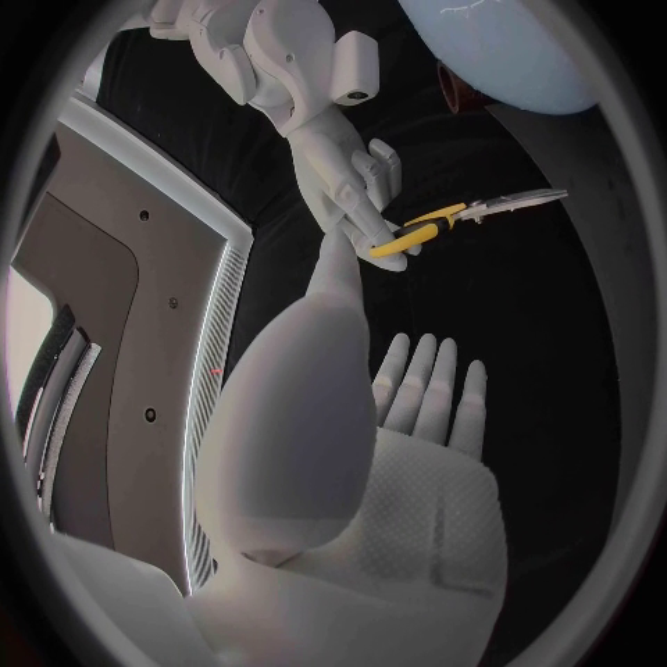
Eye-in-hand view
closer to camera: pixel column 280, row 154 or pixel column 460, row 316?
pixel column 460, row 316
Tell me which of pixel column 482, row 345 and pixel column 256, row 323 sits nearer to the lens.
pixel column 482, row 345
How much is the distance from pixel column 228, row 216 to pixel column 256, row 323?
approximately 85 centimeters
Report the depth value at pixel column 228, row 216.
approximately 131 centimeters
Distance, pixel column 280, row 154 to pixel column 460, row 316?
approximately 133 centimeters
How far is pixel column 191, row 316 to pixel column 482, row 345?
approximately 154 centimeters
